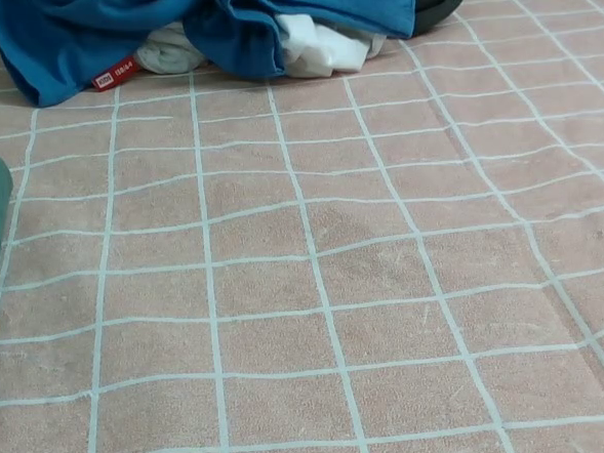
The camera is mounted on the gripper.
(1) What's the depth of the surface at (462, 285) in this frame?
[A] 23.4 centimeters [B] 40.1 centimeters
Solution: [B]
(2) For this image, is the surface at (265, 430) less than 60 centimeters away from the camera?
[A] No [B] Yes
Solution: [B]
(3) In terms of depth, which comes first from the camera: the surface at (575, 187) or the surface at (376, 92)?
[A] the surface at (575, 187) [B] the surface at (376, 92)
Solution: [A]
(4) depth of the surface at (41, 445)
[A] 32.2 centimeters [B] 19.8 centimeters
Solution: [A]
